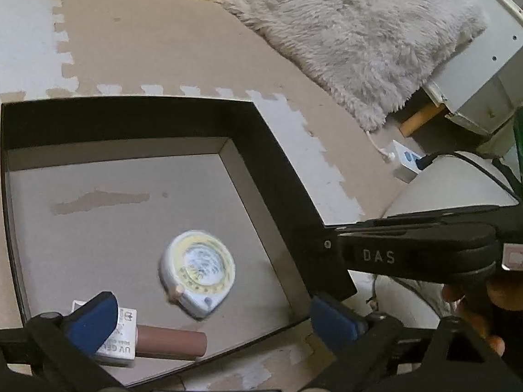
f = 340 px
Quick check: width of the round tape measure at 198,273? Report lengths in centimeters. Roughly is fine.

5 centimeters

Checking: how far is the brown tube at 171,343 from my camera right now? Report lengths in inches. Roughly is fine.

8 inches

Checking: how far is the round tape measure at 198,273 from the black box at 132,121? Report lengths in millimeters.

121 millimeters

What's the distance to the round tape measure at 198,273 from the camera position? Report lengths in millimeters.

229 millimeters

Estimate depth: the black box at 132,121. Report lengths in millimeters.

244 millimeters

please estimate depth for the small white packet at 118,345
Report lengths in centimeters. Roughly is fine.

18 centimeters

